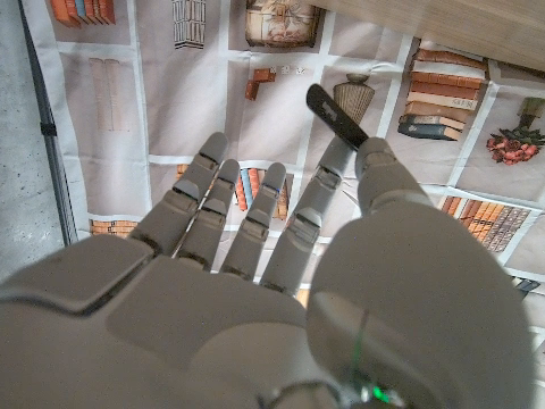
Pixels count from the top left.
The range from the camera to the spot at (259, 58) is 495 millimeters.
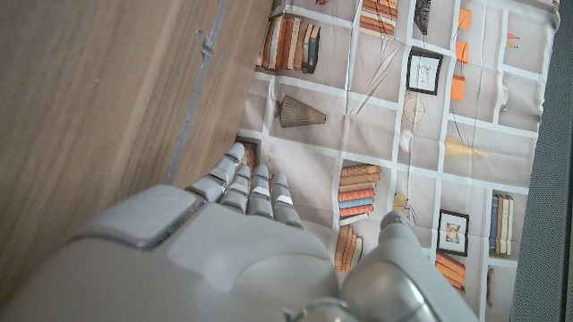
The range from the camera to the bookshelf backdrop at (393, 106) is 545 millimeters.
